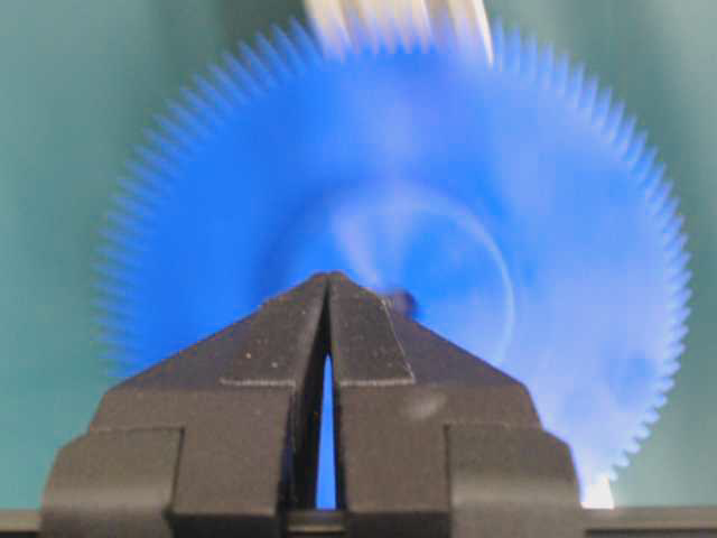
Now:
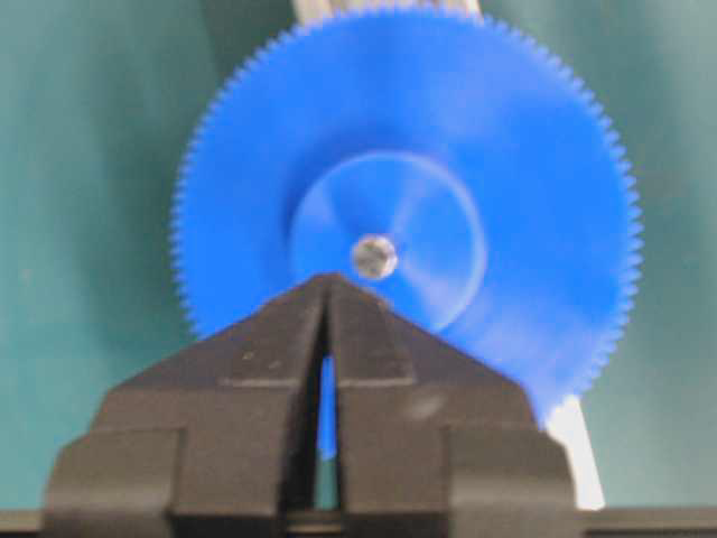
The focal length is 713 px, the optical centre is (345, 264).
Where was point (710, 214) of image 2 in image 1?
out of view
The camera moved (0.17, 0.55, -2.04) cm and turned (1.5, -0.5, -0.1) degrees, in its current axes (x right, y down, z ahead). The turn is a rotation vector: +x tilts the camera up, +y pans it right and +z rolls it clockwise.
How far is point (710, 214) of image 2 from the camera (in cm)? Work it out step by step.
Match in image 1: out of view, so can't triangulate
Depth by eye ≈ 24.0 cm
